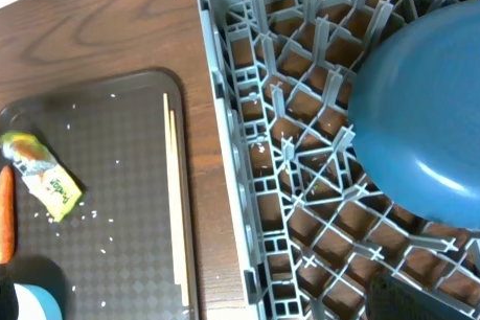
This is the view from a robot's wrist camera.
Is the target, the dark blue plate located at column 449, row 128, left or right of where the fingers are?
a. left
b. right
b.
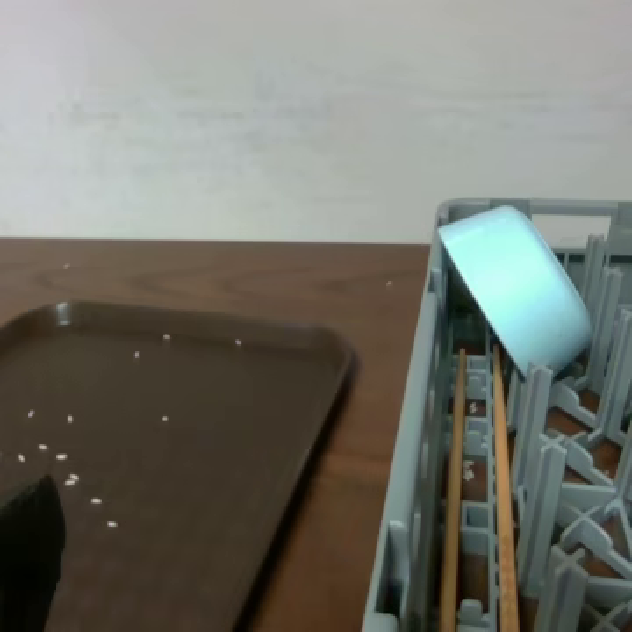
Is the target, the brown tray located at column 208, row 457, left or right of where the fingers are?
a. right
b. left
b.
